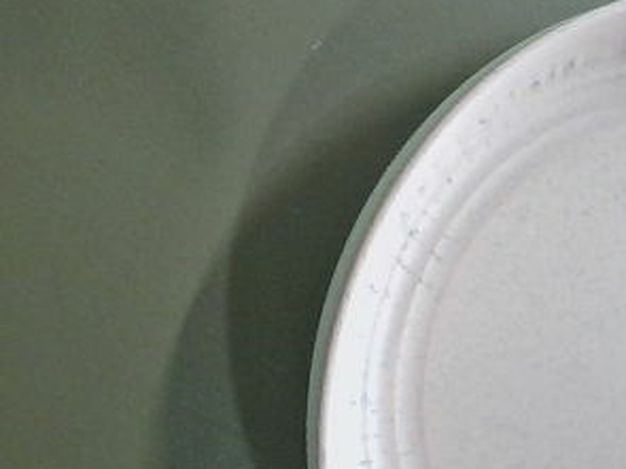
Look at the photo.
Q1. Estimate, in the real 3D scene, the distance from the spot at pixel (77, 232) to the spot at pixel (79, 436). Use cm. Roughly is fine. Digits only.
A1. 5

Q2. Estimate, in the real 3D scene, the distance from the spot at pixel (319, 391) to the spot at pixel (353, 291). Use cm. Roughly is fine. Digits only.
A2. 3

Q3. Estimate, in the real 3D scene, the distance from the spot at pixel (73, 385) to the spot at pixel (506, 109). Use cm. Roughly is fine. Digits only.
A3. 13

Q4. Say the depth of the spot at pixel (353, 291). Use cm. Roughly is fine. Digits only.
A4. 25

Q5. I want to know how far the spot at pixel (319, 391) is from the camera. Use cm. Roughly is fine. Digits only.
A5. 26

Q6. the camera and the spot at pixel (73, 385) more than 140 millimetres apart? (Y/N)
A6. Y

